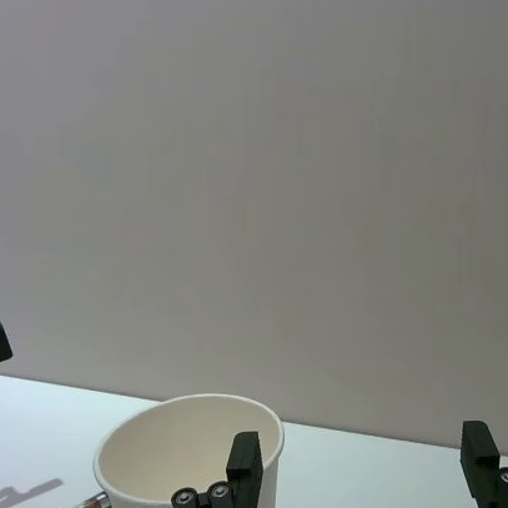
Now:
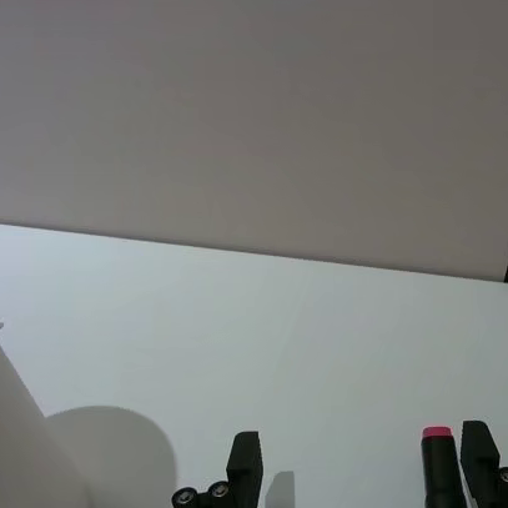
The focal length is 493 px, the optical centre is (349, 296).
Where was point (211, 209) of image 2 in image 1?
[317, 397]
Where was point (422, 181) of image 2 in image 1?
[466, 386]
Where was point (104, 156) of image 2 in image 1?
[251, 357]
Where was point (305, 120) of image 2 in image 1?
[394, 344]
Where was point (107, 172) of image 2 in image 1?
[250, 368]
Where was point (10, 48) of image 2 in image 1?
[217, 291]
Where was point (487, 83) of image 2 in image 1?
[506, 331]
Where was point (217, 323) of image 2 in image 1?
[321, 477]
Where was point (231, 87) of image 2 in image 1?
[351, 323]
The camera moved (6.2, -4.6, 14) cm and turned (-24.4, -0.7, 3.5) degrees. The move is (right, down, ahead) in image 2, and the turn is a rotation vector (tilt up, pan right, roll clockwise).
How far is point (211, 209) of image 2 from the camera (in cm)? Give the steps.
In image 1: (317, 397)
Lens distortion: small
With the camera's turn undone = (317, 397) rotated by (24.4, 0.7, -3.5) degrees = (323, 186)
Parallax in x = 323 - 211 = 112 px
Pixels from centre = 323 - 349 = -26 px
Depth = (focal length * move right - pixels from centre * move ahead) / parallax = (493 * 6.2 - (-26) * 14) / 112 = (3056.6 - (-364)) / 112 = 3420.6 / 112 = 30.5 cm
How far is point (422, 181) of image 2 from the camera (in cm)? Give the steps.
In image 1: (466, 386)
Lens distortion: small
With the camera's turn undone = (466, 386) rotated by (24.4, 0.7, -3.5) degrees = (473, 165)
Parallax in x = 473 - 422 = 51 px
Pixels from centre = 473 - 349 = 124 px
Depth = (focal length * move right - pixels from centre * move ahead) / parallax = (493 * 6.2 - 124 * 14) / 51 = (3056.6 - 1736) / 51 = 1320.6 / 51 = 25.9 cm
